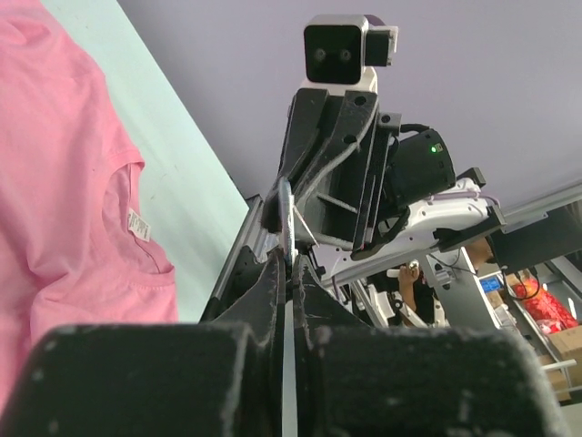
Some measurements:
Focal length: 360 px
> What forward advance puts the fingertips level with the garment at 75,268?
3.5 inches
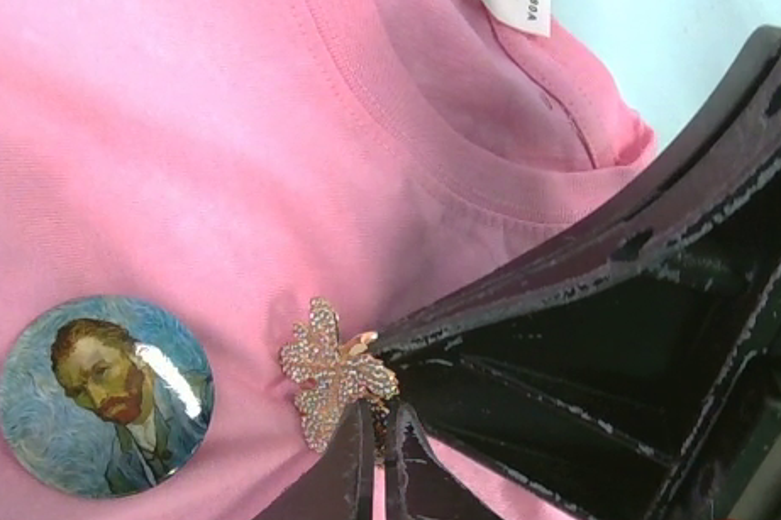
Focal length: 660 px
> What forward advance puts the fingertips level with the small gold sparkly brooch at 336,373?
0.7 inches
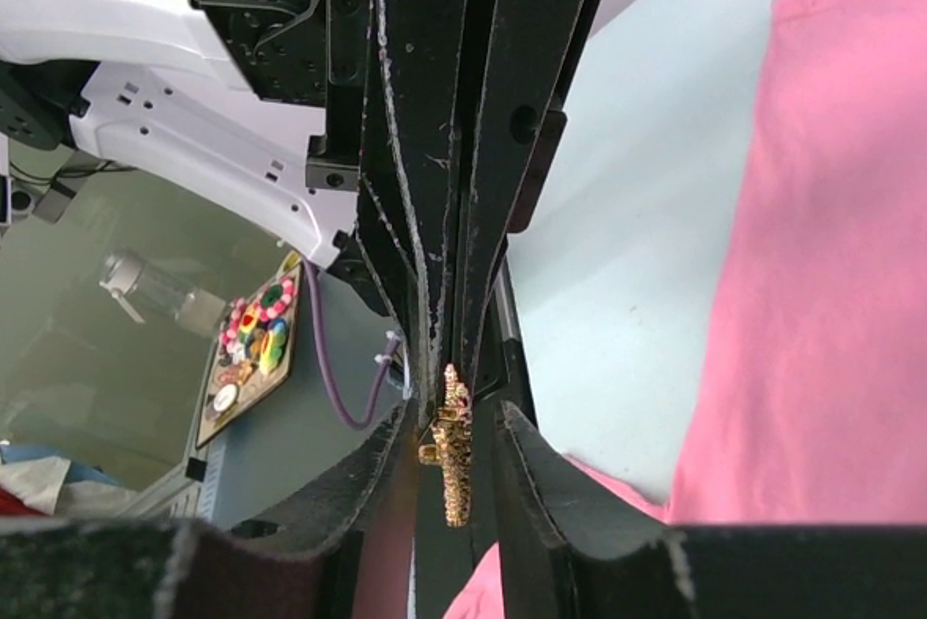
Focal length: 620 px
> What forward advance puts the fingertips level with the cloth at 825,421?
3.3 inches
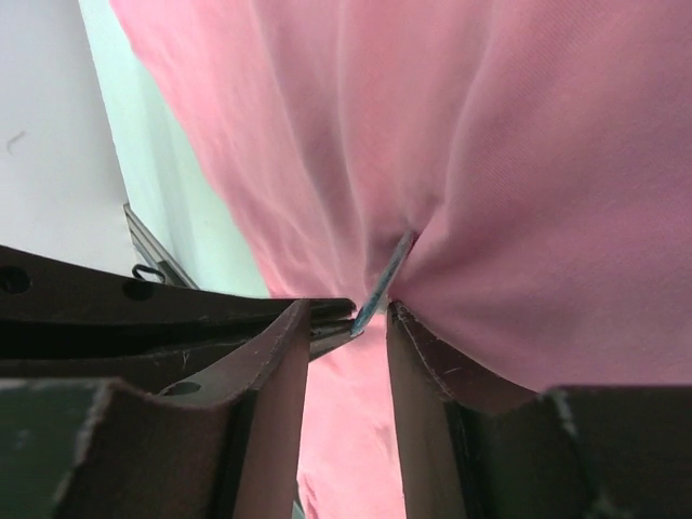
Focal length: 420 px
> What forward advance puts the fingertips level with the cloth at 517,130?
0.5 inches
